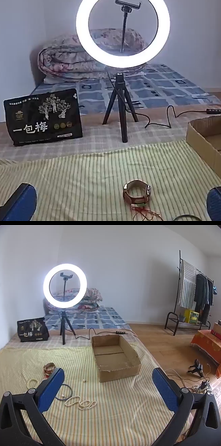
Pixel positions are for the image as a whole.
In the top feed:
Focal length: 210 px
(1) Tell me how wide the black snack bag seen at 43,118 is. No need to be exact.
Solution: It measures about 15 cm.
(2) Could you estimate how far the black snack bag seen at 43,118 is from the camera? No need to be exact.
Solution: Approximately 60 cm.
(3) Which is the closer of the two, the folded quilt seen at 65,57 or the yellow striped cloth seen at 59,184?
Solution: The yellow striped cloth is the nearer one.
